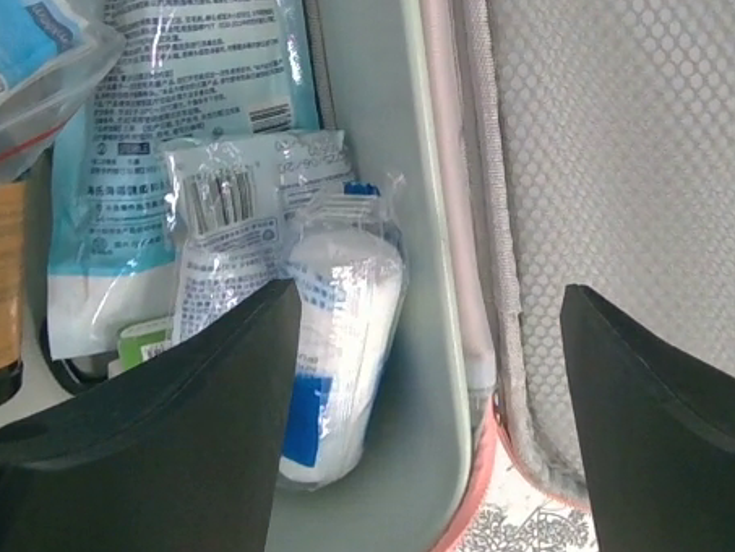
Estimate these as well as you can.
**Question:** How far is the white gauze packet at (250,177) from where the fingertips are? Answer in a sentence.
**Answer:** Measured from the fingertips, the white gauze packet at (250,177) is 0.079 meters away.

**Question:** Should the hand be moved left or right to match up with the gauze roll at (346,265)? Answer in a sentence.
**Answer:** With the gripper as reference, the gauze roll at (346,265) sits to the left.

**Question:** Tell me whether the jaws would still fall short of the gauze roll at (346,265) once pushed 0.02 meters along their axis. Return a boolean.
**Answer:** True

